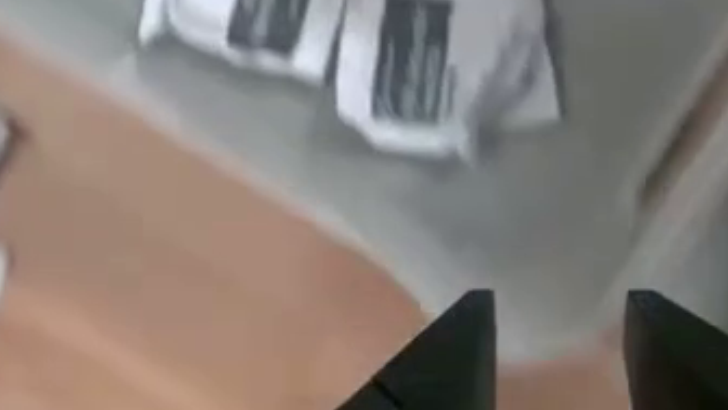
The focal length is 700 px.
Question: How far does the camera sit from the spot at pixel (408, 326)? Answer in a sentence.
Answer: That's 21.6 cm.

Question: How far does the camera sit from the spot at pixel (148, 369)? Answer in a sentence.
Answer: That's 23.0 cm.

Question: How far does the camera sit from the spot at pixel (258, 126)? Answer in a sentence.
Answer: That's 21.5 cm.

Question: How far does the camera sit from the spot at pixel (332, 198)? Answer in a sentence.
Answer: That's 21.4 cm.

